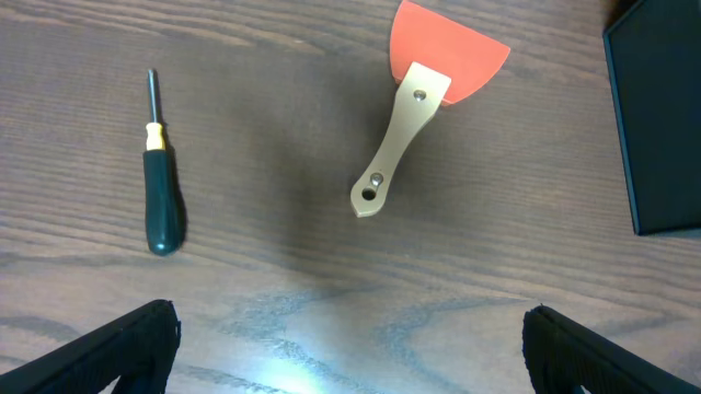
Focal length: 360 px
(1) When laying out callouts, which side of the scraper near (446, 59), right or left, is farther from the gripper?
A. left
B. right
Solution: B
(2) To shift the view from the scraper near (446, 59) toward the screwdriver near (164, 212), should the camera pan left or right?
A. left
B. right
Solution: A
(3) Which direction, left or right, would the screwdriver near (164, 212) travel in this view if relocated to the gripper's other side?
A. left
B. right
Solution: B
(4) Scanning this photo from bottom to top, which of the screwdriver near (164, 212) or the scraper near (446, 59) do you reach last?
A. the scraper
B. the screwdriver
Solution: A
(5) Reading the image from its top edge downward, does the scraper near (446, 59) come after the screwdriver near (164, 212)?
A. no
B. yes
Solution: A
